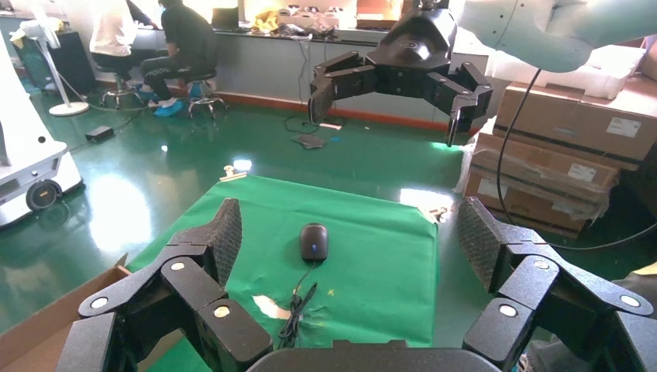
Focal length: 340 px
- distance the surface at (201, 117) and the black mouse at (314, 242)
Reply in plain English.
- They're about 2.98 m apart.
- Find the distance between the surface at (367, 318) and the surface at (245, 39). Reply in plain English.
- Somewhere around 3.37 m.
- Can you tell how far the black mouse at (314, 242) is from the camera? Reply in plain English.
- I'd say 0.69 m.
